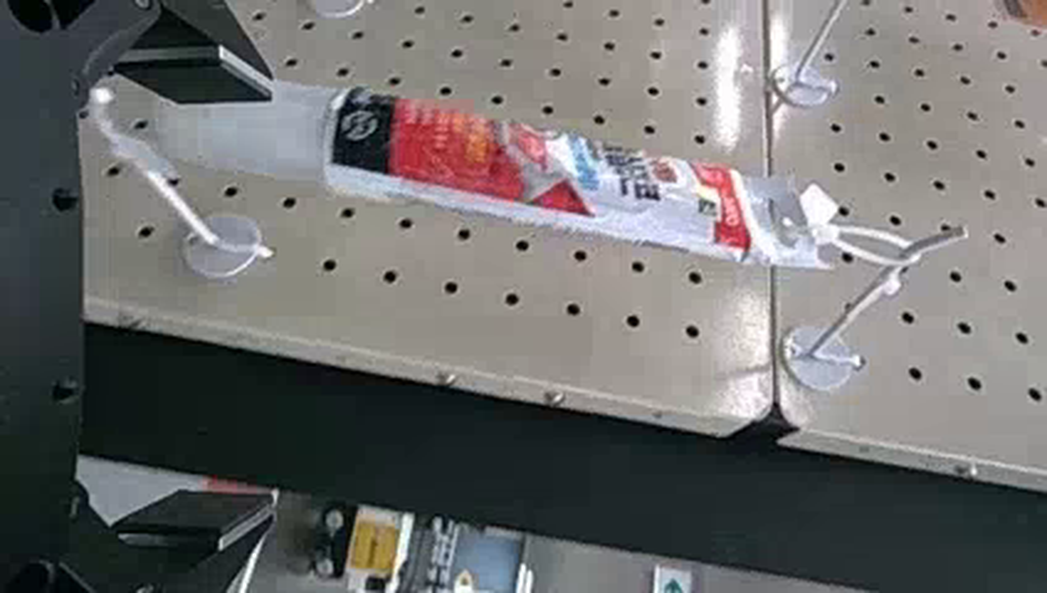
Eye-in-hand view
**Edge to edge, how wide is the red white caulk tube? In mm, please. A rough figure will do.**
30

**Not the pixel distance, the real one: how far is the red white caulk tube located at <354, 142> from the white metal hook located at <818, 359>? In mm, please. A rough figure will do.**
222

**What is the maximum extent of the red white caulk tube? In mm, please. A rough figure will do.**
216

